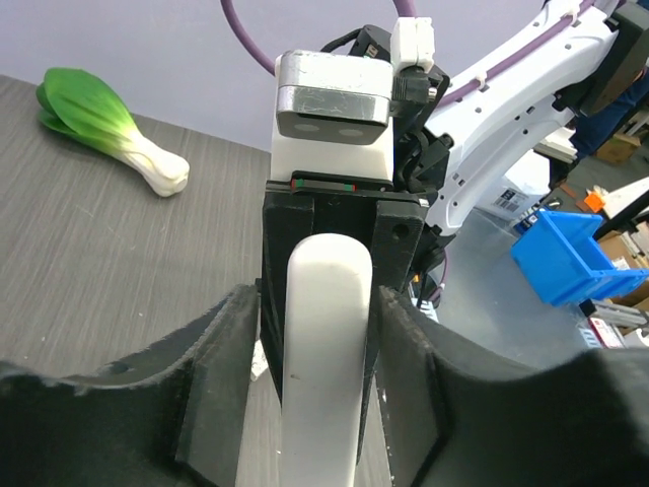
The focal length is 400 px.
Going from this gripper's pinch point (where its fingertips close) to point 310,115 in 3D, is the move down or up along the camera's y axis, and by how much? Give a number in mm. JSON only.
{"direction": "up", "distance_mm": 66}

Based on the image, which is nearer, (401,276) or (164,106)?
(401,276)

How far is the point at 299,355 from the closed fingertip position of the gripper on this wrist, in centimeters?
2.6

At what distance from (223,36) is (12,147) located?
33.9cm

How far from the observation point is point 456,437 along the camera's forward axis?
6.5 centimetres

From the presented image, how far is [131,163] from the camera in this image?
1.789ft

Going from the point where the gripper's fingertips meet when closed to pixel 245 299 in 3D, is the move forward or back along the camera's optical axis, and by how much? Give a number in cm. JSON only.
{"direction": "back", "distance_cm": 2.3}

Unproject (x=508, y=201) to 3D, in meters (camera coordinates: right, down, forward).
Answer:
(0.400, -0.097, 0.866)

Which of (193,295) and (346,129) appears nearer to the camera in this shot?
(346,129)

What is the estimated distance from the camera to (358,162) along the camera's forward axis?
0.188 metres

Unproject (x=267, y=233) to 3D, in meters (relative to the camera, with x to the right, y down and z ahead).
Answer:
(-0.026, -0.005, 0.177)

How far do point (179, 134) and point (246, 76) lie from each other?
5.90 inches

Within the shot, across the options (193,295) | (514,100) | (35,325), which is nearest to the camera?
(514,100)

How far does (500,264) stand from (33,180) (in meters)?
0.785

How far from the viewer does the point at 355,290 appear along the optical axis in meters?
0.125

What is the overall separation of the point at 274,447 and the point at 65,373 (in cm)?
21.5

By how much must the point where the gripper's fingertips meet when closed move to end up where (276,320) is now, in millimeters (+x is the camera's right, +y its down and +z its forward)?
(-21, 18, 45)

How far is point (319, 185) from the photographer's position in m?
0.185

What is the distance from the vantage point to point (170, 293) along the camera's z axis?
473mm

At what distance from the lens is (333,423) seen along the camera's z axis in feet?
0.480

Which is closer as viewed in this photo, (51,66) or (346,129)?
(346,129)

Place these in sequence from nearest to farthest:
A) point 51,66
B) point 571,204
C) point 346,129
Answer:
point 346,129
point 51,66
point 571,204

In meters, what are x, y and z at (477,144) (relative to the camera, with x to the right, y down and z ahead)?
(0.129, -0.086, 0.337)

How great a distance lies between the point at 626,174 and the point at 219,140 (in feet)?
15.148

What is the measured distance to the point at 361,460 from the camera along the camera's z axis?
1.418ft

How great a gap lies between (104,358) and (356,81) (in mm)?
385

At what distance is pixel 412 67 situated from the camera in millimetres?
216
